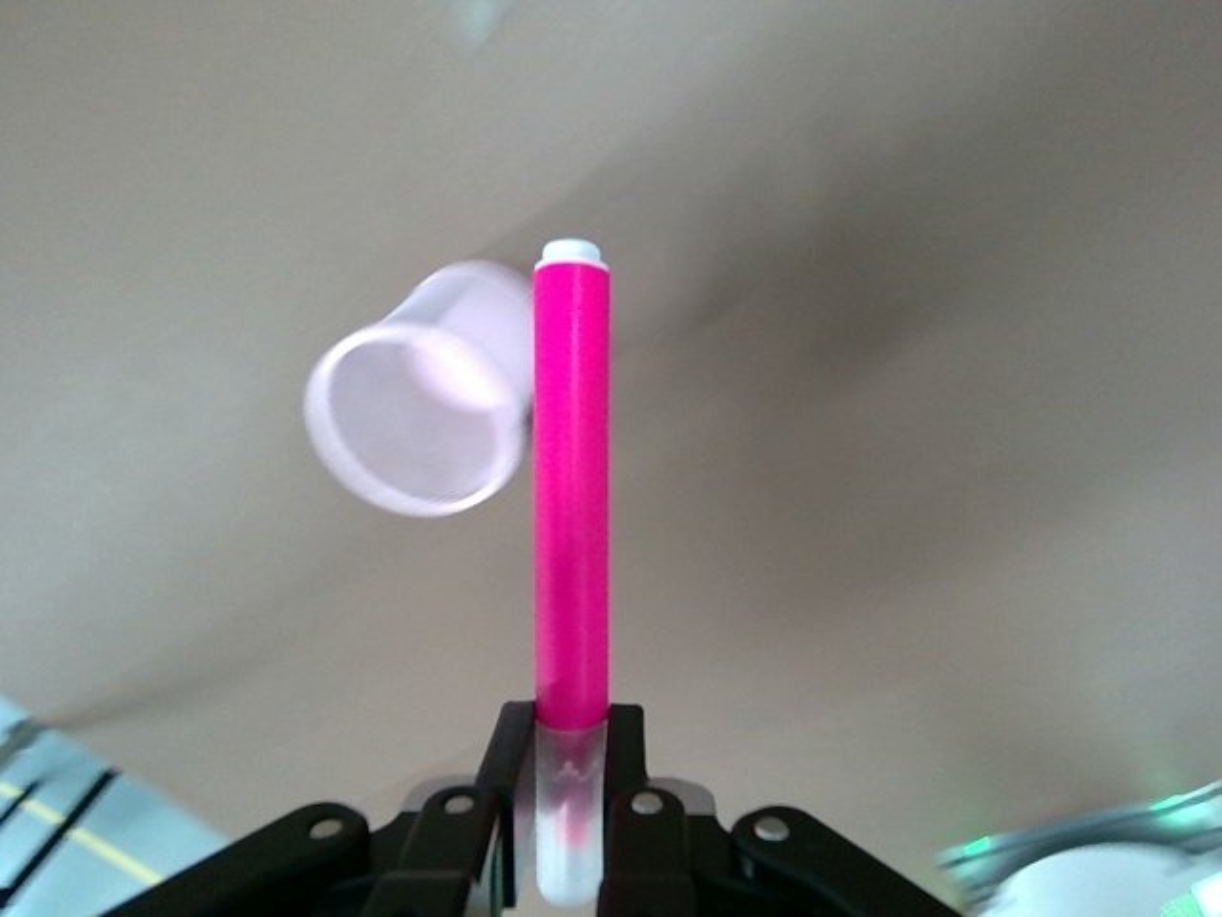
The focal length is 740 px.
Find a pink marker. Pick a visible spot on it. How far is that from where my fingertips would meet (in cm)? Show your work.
Where the fingertips would meet: pixel (570, 746), depth ≈ 16.4 cm
Pink marker: pixel (569, 276), depth ≈ 13.5 cm
Forward = object depth - fingertip depth = 13.5 - 16.4 = -2.9 cm
Right of the fingertips ≈ 0.2 cm
Down from the fingertips ≈ -9.7 cm
Straight-line distance = √(forward² + right² + down²) = √((-2.9)² + 0.2² + (-9.7)²) = 10.1 cm
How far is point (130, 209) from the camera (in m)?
0.37
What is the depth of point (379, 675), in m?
0.55
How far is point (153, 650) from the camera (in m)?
0.57
